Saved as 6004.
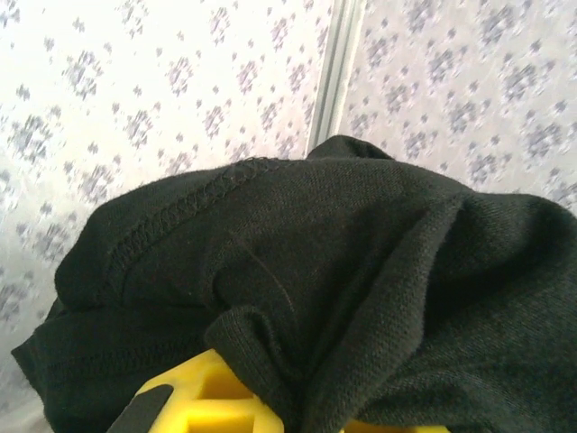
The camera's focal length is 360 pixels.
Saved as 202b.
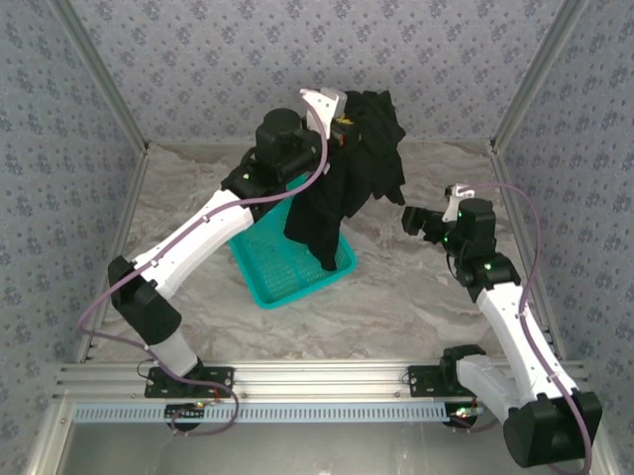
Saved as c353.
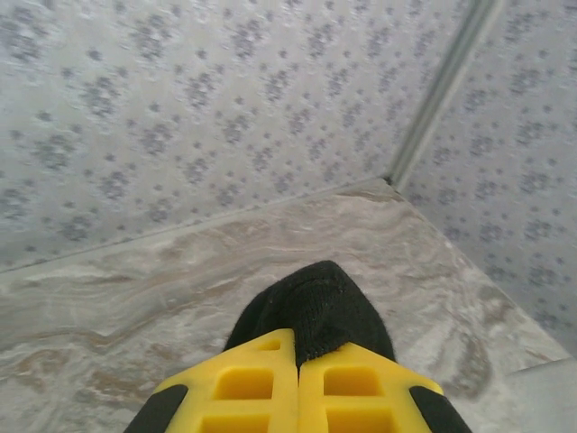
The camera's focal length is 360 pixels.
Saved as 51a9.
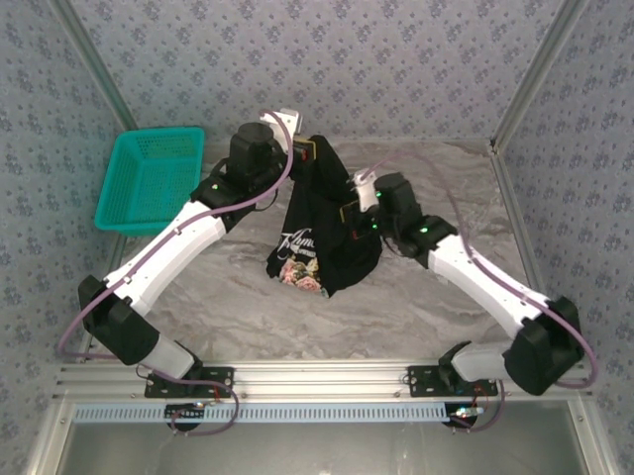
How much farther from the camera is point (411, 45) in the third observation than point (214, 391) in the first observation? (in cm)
53.4 cm

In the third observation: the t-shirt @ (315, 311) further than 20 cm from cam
no

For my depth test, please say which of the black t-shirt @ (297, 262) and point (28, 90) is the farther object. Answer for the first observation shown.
point (28, 90)

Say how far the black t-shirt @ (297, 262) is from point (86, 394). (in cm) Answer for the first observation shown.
~7.3 cm

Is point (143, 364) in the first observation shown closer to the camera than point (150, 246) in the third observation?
yes

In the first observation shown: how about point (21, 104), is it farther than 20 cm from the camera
yes

